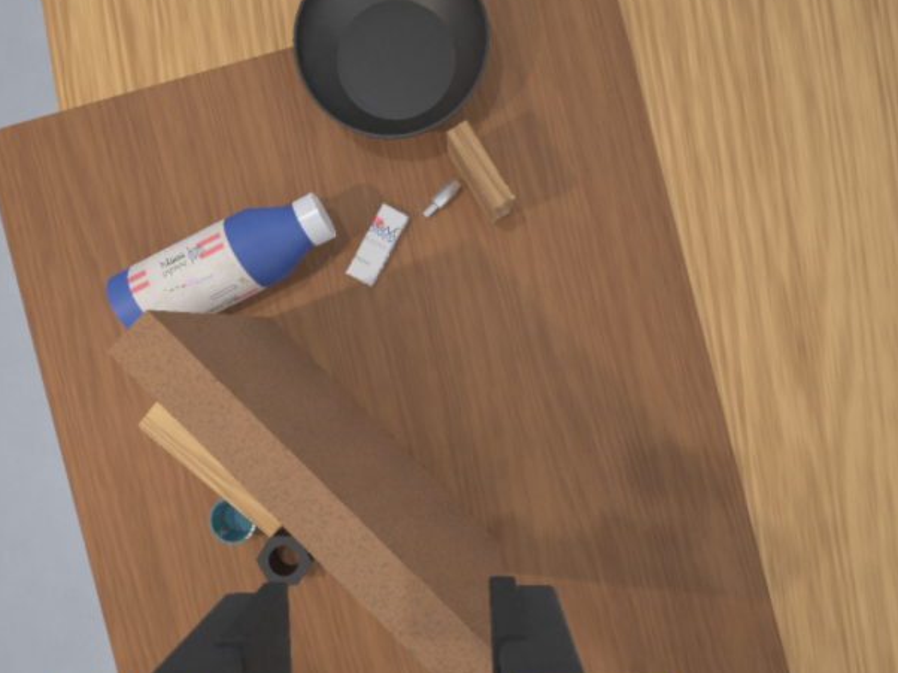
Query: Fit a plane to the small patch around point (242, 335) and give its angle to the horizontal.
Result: ~90°
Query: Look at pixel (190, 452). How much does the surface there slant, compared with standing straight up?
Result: ~90°
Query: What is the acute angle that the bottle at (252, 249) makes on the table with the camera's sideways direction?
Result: ~26°
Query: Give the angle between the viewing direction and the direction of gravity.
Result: ~2°
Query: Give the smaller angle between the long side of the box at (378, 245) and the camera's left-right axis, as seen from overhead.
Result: ~61°
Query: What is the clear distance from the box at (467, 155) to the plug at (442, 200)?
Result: ~0.004 metres
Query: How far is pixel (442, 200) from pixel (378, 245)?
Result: ~0.051 metres
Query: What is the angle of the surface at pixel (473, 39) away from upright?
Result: ~40°
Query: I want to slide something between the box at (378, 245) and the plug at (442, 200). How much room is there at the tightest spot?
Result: ~0.009 metres
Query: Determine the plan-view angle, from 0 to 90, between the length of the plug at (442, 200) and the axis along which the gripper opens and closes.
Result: ~42°
